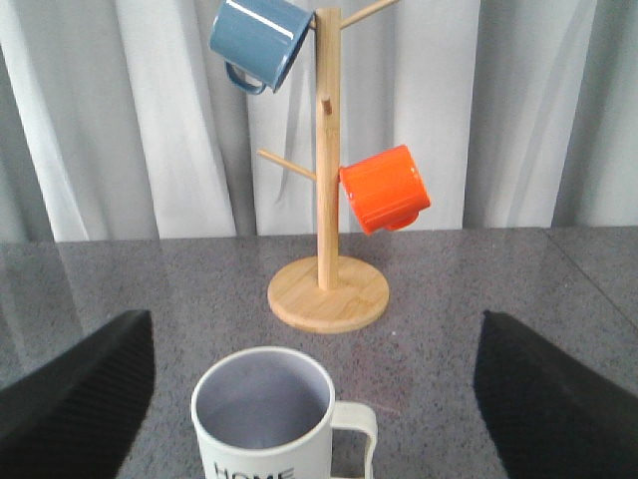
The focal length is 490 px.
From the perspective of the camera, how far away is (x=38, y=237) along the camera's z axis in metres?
0.688

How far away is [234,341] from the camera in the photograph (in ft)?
1.548

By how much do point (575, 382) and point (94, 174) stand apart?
657 millimetres

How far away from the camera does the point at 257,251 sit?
2.043 feet

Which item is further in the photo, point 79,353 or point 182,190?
point 182,190

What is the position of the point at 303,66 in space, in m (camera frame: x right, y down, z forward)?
(-0.013, -0.180, 0.550)

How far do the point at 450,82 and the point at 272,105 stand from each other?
20.4cm

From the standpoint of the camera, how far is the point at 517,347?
9.7cm

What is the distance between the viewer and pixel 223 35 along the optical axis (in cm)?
40.0

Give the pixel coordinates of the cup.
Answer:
[268, 419]

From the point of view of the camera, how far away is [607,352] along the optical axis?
0.449 meters

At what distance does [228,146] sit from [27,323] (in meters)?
0.300

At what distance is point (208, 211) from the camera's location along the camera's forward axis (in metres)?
0.646

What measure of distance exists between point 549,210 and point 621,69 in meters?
0.187

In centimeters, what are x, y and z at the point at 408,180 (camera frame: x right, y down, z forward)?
(8.4, -4.3, 44.6)

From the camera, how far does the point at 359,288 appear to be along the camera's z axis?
0.524 metres

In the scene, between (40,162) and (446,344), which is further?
(40,162)

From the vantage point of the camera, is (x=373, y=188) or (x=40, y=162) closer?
(x=373, y=188)
